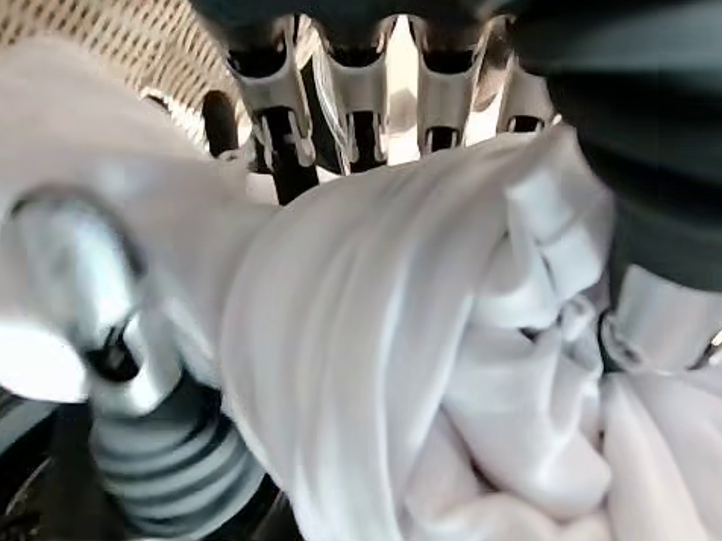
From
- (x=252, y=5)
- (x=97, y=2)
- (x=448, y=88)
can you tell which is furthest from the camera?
(x=97, y=2)

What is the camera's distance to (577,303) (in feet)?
0.264

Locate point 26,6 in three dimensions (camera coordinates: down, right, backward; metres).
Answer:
(-0.133, -0.169, -0.256)

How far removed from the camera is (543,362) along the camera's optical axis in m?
0.079

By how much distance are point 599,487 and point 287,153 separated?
11.8 cm

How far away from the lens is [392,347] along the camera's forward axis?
3.29 inches

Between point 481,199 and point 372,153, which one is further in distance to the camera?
point 372,153

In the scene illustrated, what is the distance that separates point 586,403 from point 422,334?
32mm

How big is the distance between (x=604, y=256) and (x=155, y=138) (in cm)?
14.2

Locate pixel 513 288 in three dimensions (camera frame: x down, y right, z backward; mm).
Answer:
(3, 25, -77)

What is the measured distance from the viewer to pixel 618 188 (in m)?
0.065

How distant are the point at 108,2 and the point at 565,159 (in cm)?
29.9

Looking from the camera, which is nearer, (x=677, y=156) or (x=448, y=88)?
(x=677, y=156)

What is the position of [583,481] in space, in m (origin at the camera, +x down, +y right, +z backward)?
(0.037, 0.038, -0.079)

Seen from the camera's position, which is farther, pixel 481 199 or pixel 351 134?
pixel 351 134

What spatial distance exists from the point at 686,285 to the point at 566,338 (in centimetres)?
2.0

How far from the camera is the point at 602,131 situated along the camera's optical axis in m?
0.060

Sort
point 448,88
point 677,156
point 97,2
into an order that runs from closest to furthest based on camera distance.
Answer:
1. point 677,156
2. point 448,88
3. point 97,2

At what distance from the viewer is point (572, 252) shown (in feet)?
0.249

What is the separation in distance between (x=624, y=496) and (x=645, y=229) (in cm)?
4.8

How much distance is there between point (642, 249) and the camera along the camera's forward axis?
0.068 m

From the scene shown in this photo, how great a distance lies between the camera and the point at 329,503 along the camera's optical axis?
0.288ft

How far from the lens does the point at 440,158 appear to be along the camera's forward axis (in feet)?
0.313
